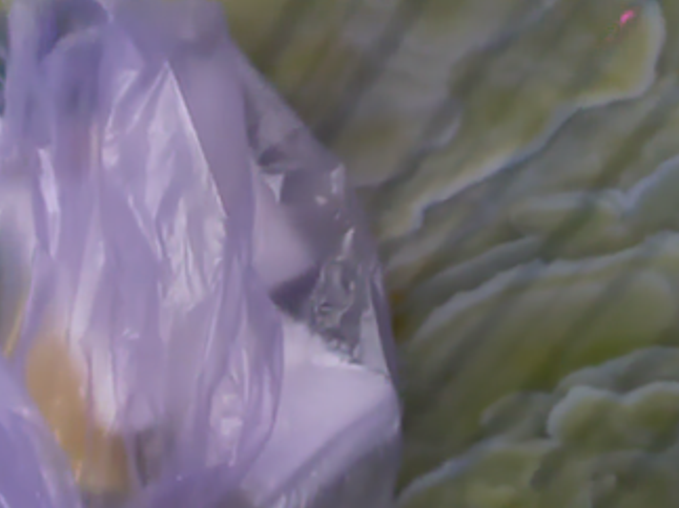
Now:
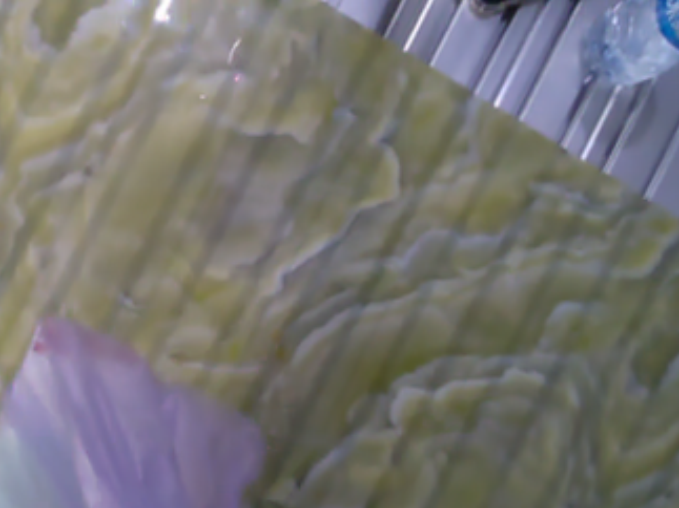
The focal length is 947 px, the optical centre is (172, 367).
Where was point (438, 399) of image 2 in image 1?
[625, 405]
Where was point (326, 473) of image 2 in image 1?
[433, 489]
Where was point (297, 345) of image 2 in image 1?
[426, 314]
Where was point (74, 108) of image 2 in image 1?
out of view
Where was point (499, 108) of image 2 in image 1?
out of view
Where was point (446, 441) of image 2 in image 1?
[620, 461]
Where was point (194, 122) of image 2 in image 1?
out of view
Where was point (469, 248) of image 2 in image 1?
out of view
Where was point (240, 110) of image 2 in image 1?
out of view
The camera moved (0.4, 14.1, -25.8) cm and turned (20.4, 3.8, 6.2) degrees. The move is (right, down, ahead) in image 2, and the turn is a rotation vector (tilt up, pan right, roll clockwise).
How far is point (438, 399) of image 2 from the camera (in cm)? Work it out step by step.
Match in image 1: (625, 405)
Lens distortion: small
Without the rotation = (625, 405) rotated by (-20.4, -3.8, -6.2) degrees = (599, 705)
Disparity in y = 705 - 399 = 306 px
Pixels from centre = 705 - 367 = 338 px
Depth = (focal length · move down - pixels from centre · move ahead) / disparity = (947 · 14.1 - 338 · (-25.8)) / 306 = (13352.7 - (-8720.4)) / 306 = 22073.1 / 306 = 72.1 cm
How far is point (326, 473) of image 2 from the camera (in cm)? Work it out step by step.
Match in image 1: (433, 489)
Lens distortion: small
Without the rotation = (433, 489) rotated by (-20.4, -3.8, -6.2) degrees = (424, 828)
Disparity in y = 828 - 473 = 355 px
Pixels from centre = 828 - 367 = 461 px
Depth = (focal length · move down - pixels from centre · move ahead) / disparity = (947 · 14.1 - 461 · (-25.8)) / 355 = (13352.7 - (-11893.8)) / 355 = 25246.5 / 355 = 71.1 cm
